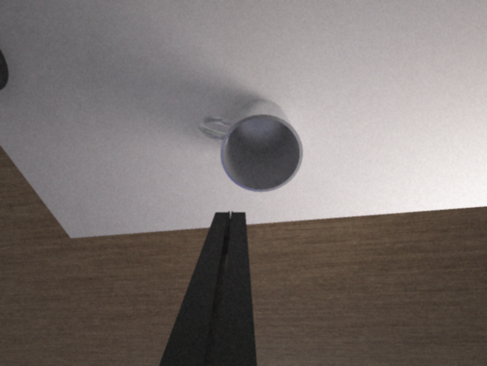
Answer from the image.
remaining end effector advance to the spot at (243, 71)? No need to be exact. Answer: 20 cm
What's the along-axis gap between the gripper tips and the mug at (257, 146)? No need to be exact. Answer: 19 cm
Is the mug at (257, 146) on the gripper's right or left side? Answer: Right
How far should the end effector advance along its axis to be level with the spot at (256, 123)? No need to be exact. Answer: 19 cm
